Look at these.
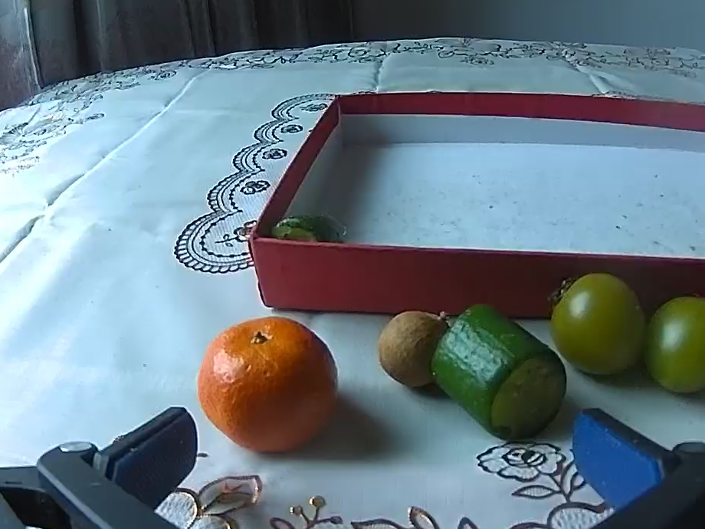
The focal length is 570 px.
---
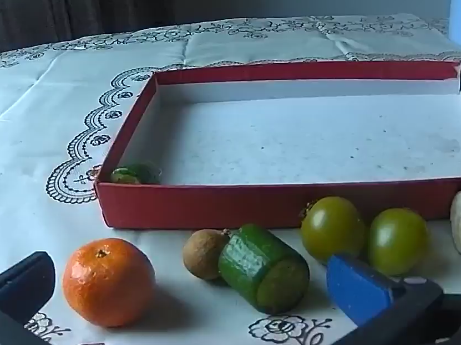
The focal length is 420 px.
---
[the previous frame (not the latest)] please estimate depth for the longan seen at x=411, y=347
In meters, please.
Roughly 0.186m
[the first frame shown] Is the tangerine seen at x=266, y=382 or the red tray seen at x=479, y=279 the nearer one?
The tangerine
